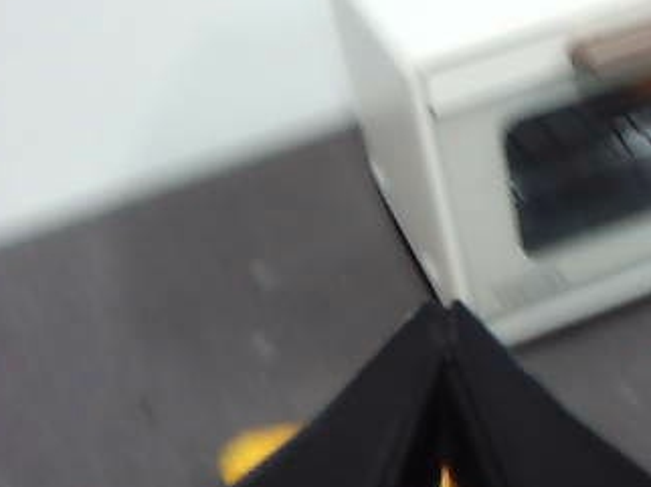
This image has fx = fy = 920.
lateral correction for the beige handle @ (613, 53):
right
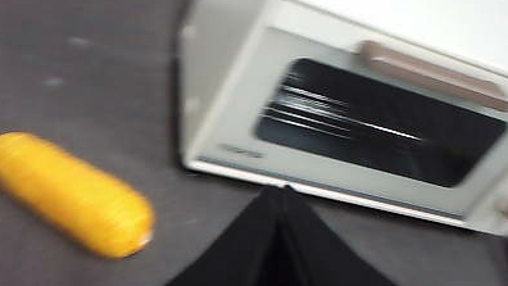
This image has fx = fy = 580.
lateral correction for the beige handle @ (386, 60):
right
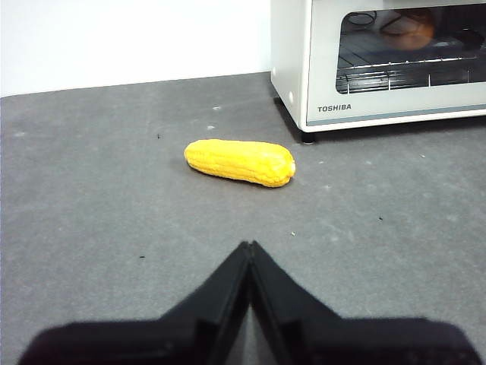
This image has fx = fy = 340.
lateral correction for the corn:
right
